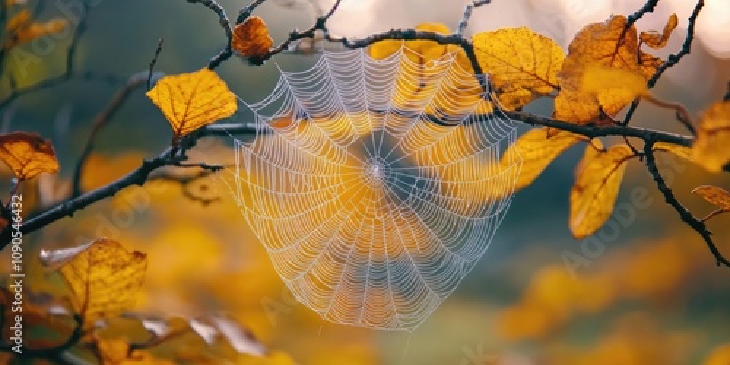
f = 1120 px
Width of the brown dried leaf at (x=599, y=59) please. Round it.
About 6 centimetres
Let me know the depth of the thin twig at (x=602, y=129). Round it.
About 77 centimetres
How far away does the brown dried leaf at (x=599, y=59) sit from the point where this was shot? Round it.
About 77 centimetres
